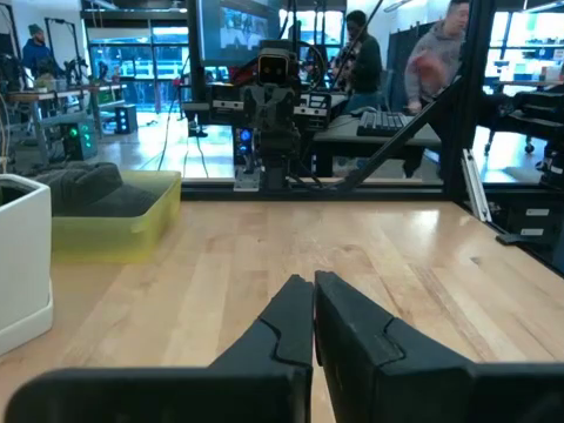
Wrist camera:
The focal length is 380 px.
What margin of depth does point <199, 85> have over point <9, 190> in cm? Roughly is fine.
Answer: ~79cm.
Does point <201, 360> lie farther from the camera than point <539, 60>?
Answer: No.
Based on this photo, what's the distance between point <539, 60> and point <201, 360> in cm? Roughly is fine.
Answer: ~544cm.
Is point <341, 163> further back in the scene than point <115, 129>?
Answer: No.
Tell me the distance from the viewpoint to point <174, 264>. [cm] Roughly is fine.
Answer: ~50cm.
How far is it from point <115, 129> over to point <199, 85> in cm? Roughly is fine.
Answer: ~424cm.
